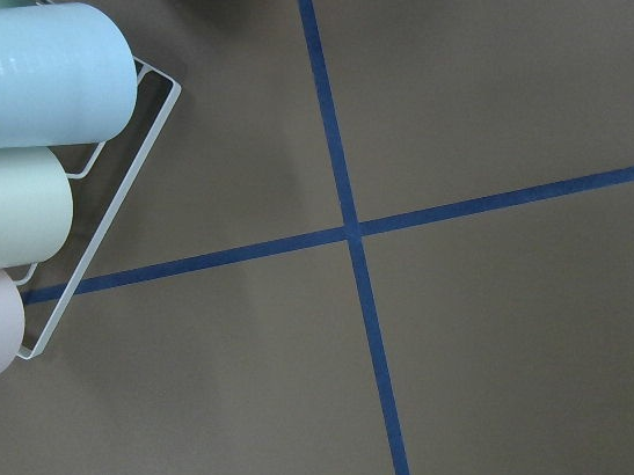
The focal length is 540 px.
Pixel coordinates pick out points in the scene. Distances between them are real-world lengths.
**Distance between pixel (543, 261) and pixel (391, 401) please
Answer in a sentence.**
Between pixel (543, 261) and pixel (391, 401), the distance is 14.5cm.

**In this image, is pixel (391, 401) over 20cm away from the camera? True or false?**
true

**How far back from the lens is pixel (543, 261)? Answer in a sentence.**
From where the picture was taken, pixel (543, 261) is about 37.7cm away.

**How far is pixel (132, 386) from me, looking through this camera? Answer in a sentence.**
The camera is separated from pixel (132, 386) by 39.6cm.

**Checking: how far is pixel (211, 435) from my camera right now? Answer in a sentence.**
Pixel (211, 435) is at a depth of 39.4cm.

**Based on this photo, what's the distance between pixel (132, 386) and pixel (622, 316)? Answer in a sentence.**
The real-world distance between pixel (132, 386) and pixel (622, 316) is approximately 35.2cm.

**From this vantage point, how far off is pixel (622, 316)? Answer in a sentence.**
The z-distance from the camera to pixel (622, 316) is 37.6cm.

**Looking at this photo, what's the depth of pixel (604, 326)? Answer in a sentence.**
In camera coordinates, pixel (604, 326) has a depth of 37.6cm.

